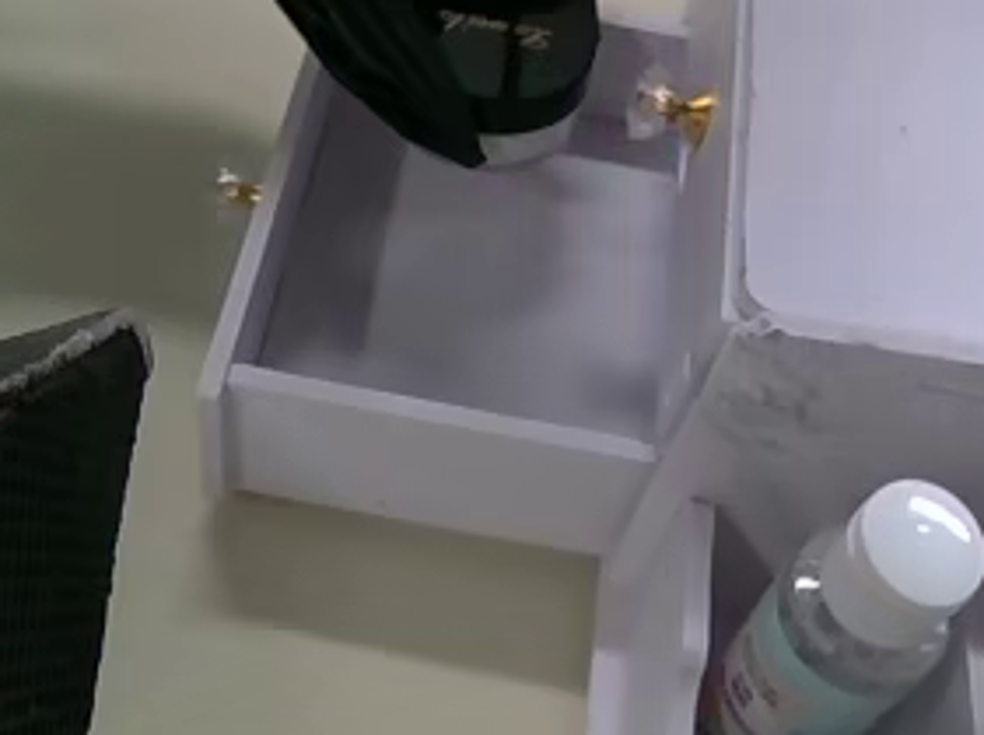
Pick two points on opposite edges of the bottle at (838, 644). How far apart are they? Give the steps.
Actual span ~ 2.7 cm
Edges: (777, 583), (896, 702)
Apparent span = sqrt((896 - 777)**2 + (702 - 583)**2) = 168 px
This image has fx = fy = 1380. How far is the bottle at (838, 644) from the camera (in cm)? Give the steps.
Depth = focal length * actual span / apparent span = 1380 * 2.7 / 168 = 22.2 cm
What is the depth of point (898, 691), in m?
0.23
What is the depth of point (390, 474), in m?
0.31
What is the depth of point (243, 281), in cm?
30.3
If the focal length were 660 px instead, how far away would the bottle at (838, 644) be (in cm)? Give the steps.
Depth = focal length * actual span / apparent span = 660 * 2.7 / 168 = 10.6 cm
